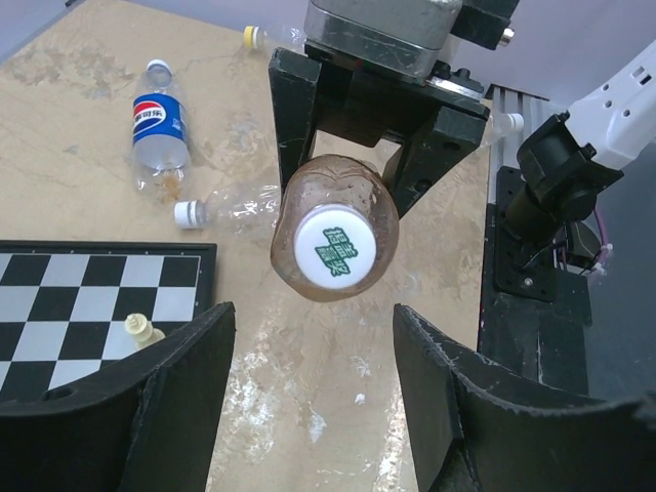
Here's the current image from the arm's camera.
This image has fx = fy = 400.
gripper opening for the white cap seen at <333, 240> (metres) = 0.029
farther target (the chessboard, the bottle seen at <160, 161>) = bottle
